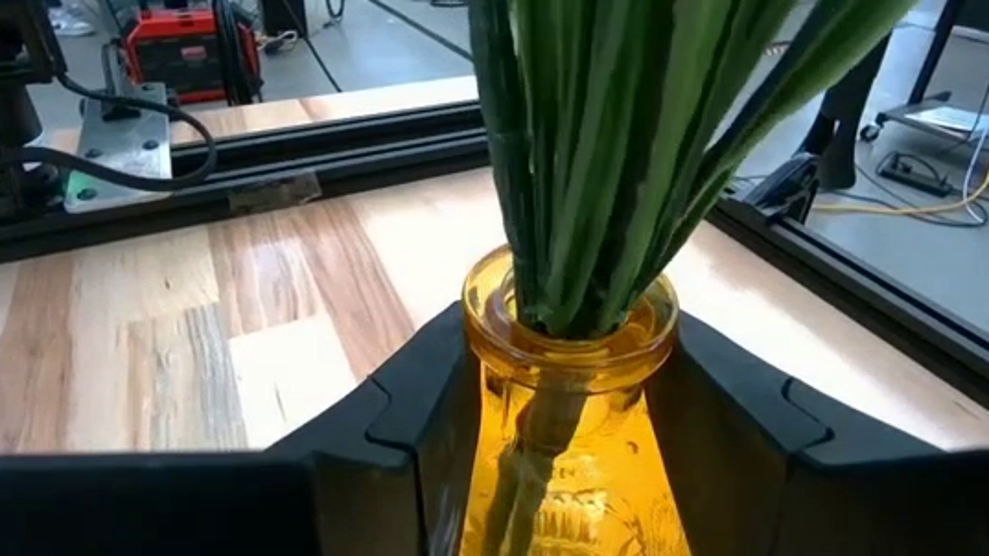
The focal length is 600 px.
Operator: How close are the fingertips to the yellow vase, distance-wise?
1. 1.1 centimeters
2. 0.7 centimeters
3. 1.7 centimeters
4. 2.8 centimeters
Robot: 4
